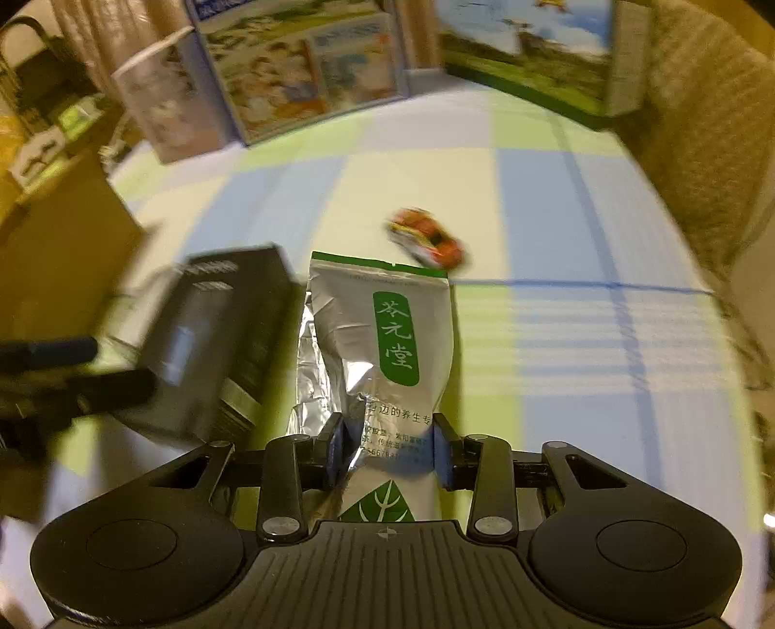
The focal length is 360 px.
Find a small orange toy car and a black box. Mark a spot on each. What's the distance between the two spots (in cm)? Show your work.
Small orange toy car: pixel (412, 228), depth ≈ 23.5 cm
Black box: pixel (208, 346), depth ≈ 17.9 cm
Offset in the image plane ≈ 13.7 cm
Depth offset = 23.5 - 17.9 = 5.6 cm
Distance = √(offset in the image plane² + depth offset²) = √(13.7² + 5.6²) = 14.8 cm
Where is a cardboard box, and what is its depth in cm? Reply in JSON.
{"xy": [577, 57], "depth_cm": 25.9}
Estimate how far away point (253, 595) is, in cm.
3.9
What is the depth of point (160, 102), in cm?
33.8
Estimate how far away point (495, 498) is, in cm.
6.6
